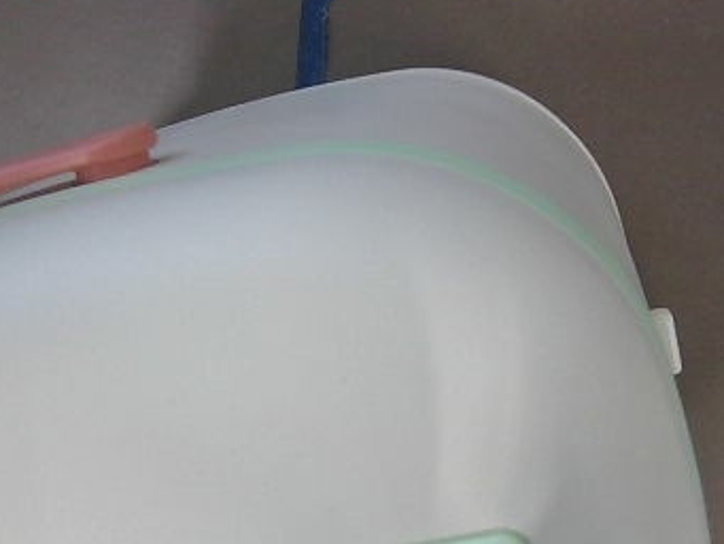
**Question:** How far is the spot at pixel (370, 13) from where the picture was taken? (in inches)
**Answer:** 12.1 inches

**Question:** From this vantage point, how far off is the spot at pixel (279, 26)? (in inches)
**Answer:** 12.4 inches

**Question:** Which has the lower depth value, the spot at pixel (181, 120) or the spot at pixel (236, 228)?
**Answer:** The spot at pixel (236, 228)

